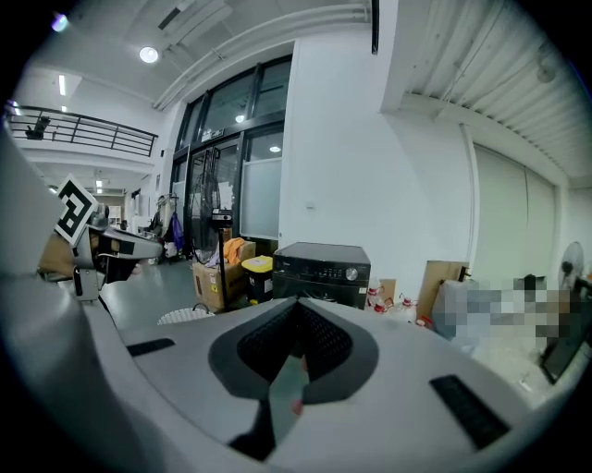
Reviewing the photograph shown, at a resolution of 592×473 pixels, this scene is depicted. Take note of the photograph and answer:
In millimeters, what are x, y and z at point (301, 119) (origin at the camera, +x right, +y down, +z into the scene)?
(42, -1389, 1436)

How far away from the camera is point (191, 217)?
8.882 ft

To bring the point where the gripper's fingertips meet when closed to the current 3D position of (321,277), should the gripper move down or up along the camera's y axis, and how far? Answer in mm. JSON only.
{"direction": "down", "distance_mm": 201}

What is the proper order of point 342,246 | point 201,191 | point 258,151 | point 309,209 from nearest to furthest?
point 342,246 < point 309,209 < point 258,151 < point 201,191

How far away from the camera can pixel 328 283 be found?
2.468 ft

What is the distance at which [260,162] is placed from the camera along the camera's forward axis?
2.047m

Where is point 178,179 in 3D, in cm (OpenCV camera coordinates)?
(-321.8, -143.4, 295.0)

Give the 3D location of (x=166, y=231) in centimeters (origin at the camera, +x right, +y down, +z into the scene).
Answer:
(-283.2, -3.0, 237.8)

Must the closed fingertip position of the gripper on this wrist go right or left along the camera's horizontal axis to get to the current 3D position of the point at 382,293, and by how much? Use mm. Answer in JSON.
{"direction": "right", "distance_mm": 757}

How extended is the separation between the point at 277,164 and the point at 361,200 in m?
1.320

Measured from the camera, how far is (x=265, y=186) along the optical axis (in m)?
2.058

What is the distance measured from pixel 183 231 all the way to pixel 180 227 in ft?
0.635

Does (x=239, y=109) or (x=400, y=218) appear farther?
(x=239, y=109)

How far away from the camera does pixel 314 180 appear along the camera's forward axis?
147.8cm

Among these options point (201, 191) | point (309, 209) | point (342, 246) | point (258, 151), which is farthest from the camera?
point (201, 191)

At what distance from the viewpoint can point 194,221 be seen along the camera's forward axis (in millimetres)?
2639

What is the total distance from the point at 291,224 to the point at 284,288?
2.894ft

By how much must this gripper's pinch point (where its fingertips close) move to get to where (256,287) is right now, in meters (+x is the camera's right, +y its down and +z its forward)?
(-0.449, 0.561, 1.358)

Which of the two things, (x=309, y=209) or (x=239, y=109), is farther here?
(x=239, y=109)

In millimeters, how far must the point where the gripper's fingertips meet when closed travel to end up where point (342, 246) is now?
1132

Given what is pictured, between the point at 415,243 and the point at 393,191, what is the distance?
0.589 metres

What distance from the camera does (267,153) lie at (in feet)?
6.735

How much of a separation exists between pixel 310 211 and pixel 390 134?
124.8 centimetres

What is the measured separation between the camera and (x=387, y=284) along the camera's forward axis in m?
1.277

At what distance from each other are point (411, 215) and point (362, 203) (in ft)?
1.754

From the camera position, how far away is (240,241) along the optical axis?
5.962ft

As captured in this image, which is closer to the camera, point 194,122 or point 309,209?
point 309,209
